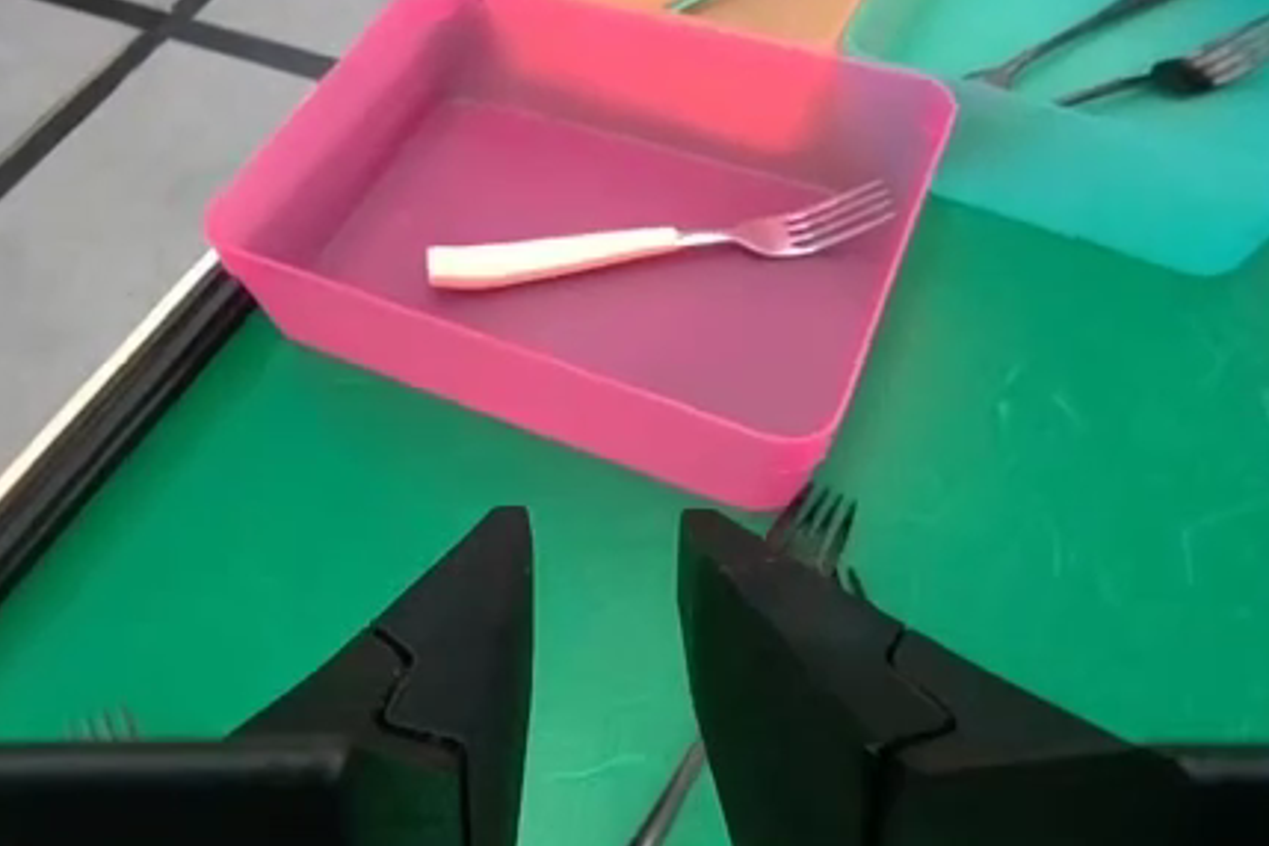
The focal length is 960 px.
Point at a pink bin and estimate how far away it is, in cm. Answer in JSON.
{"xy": [522, 113], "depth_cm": 48.9}
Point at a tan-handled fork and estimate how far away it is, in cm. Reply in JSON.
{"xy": [797, 232], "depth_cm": 42.3}
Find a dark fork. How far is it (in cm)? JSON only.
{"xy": [1232, 54], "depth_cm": 44.2}
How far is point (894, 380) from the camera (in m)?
0.382
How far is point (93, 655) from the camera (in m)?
0.352
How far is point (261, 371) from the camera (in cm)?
41.7
